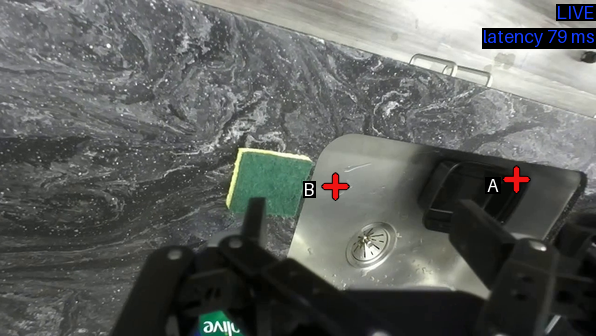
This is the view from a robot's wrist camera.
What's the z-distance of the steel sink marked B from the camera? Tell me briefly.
Estimated at 61.2 cm.
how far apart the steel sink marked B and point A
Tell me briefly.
Around 39.1 cm, point to point.
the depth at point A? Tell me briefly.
Roughly 70.1 cm from the viewpoint.
